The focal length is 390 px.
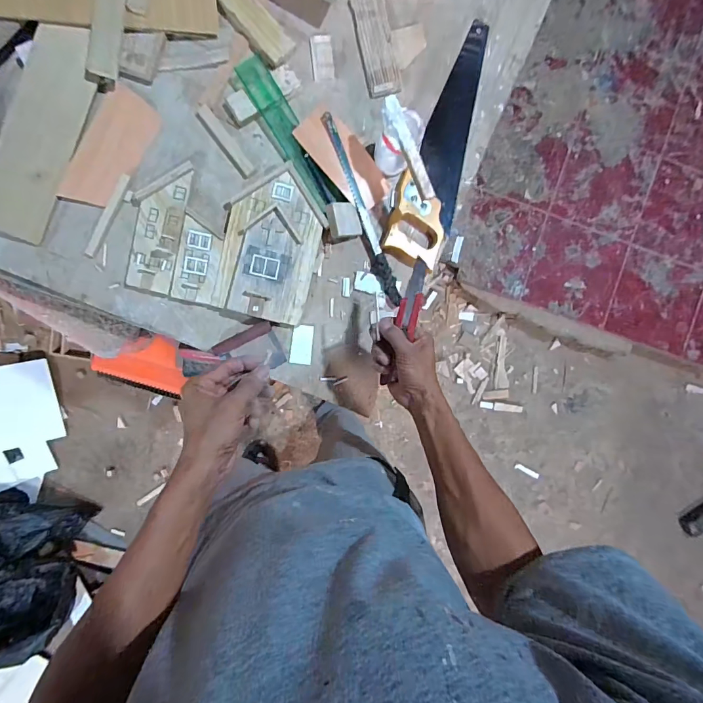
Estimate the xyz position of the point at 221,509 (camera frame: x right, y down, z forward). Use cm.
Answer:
(-18.8, 22.8, 56.6)

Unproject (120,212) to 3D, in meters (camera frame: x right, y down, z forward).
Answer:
(-0.355, -0.215, 0.605)

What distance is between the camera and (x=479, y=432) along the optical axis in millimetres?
1391

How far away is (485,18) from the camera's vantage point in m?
0.660

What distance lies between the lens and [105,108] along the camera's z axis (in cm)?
60.2

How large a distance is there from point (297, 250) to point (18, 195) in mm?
420

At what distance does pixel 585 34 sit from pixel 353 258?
1.351 m

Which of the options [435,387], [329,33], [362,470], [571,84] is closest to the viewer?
[435,387]

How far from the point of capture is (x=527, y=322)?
51.82 inches

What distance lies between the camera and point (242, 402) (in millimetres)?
396

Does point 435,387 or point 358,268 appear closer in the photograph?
point 435,387

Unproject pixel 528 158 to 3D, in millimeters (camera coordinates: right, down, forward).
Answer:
(583, -634, 1289)

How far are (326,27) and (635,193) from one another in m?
1.193

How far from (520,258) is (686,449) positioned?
97.4 cm

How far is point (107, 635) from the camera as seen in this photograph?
0.321 meters

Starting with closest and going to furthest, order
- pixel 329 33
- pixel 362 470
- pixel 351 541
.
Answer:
pixel 351 541, pixel 362 470, pixel 329 33

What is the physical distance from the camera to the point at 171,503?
36.0 cm

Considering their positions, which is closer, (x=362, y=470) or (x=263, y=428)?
(x=362, y=470)

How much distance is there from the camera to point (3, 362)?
4.157ft

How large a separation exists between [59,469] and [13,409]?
0.244m

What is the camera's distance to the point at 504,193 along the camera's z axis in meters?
1.292

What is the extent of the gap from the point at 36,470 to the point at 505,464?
5.297 feet

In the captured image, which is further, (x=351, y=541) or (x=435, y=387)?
(x=435, y=387)
